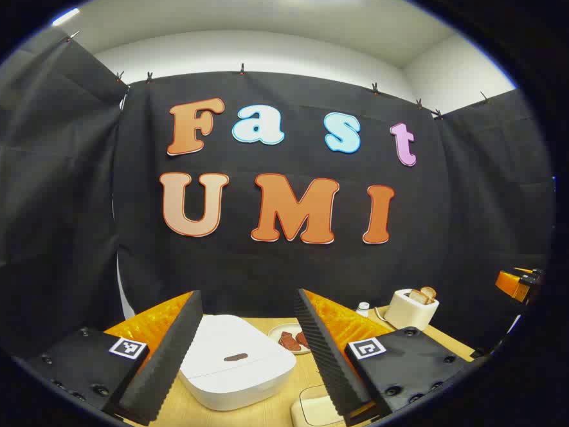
Input: Quick check: how far is pixel <380, 298> from pixel <266, 212> (cm)?
Output: Just about 79.7 cm.
Input: What's the z-distance of pixel <266, 212> from the camera (cm)?
Output: That's 85.0 cm.
Input: does pixel <152, 200> exceed 170 cm in distance from the camera
Output: No.
Input: What distance separates pixel <380, 298> from the camera (cm)?
Output: The depth is 93.1 cm.
